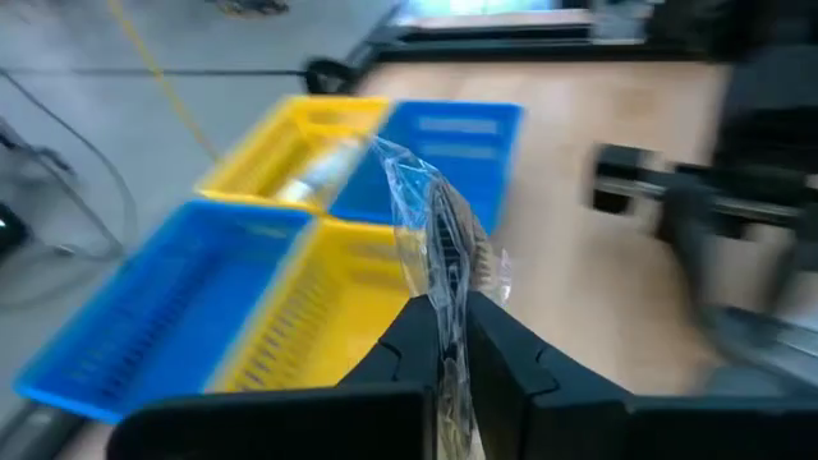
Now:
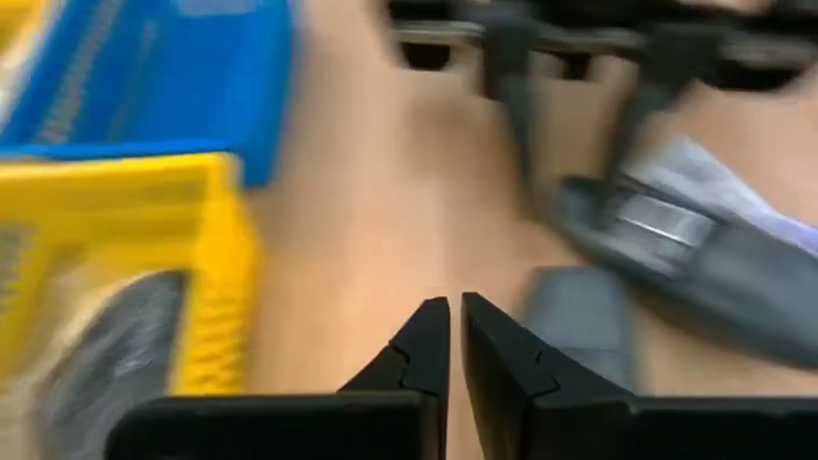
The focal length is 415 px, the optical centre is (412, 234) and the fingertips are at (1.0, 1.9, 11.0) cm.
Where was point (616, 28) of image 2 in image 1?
[777, 205]
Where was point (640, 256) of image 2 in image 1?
[801, 372]
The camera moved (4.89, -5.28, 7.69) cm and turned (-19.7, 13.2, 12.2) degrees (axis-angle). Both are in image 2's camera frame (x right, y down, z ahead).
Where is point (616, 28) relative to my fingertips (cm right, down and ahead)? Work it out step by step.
Match in image 1: (777, 205)
Lens distortion: small
Without the rotation = (777, 205) rotated by (19.7, -13.2, -12.2) degrees = (635, 3)
Disparity in y = 3 - 28 = -25 px
Pixels from centre = 3 - 234 = -231 px
Depth = (focal length * move down - pixels from centre * move ahead) / disparity = (415 * (-5.28) - (-231) * 7.69) / (-25) = (-2191.2 - (-1776.39)) / (-25) = -414.81 / (-25) = 16.6 cm
Right of the camera ~ 8.3 cm
Down from the camera ~ -8.3 cm
From the fingertips = (right, down, depth) - fingertips = (8.3, -8.3, 16.6) - (1.0, 1.9, 11.0) = (7.3, -10.2, 5.6) cm
Would the fingertips close on that exact spot? no
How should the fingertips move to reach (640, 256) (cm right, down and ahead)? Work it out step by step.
Match in image 1: (801, 372)
Lens distortion: small
Without the rotation = (801, 372) rotated by (19.7, -13.2, -12.2) degrees = (649, 155)
Disparity in y = 155 - 256 = -101 px
Pixels from centre = 155 - 234 = -79 px
Depth = (focal length * move down - pixels from centre * move ahead) / disparity = (415 * (-5.28) - (-79) * 7.69) / (-101) = (-2191.2 - (-607.51)) / (-101) = -1583.69 / (-101) = 15.7 cm
Right of the camera = (x - centre x) * depth / focal length = (640 - 412) * 15.7 / 415 = 8.6 cm
Down from the camera = (y - centre y) * depth / focal length = (256 - 234) * 15.7 / 415 = 0.8 cm
From the fingertips = (right, down, depth) - fingertips = (8.6, 0.8, 15.7) - (1.0, 1.9, 11.0) = (7.6, -1.1, 4.7) cm
Would the fingertips close on that exact spot? no
